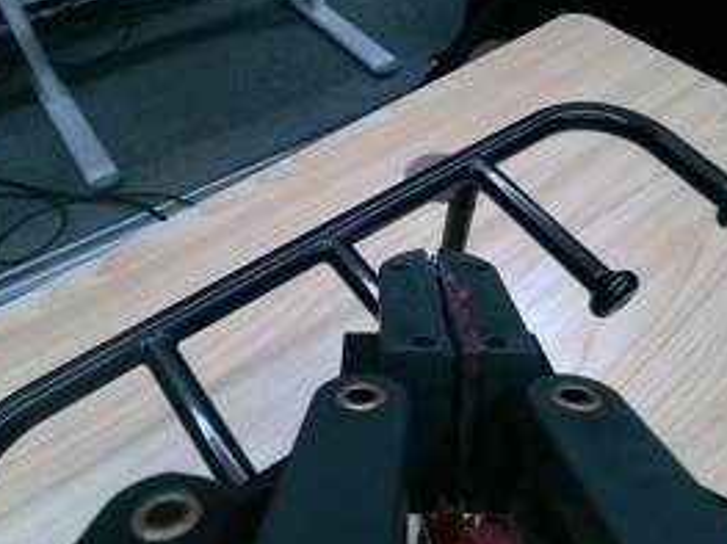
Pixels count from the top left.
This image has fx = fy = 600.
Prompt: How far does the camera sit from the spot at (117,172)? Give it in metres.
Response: 1.326

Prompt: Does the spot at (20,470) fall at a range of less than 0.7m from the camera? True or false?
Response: True.

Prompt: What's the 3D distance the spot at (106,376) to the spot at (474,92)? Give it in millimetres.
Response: 413

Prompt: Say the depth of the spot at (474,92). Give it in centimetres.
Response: 47.4

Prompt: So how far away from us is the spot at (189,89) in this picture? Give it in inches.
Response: 60.6

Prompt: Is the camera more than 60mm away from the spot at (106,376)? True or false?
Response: True.

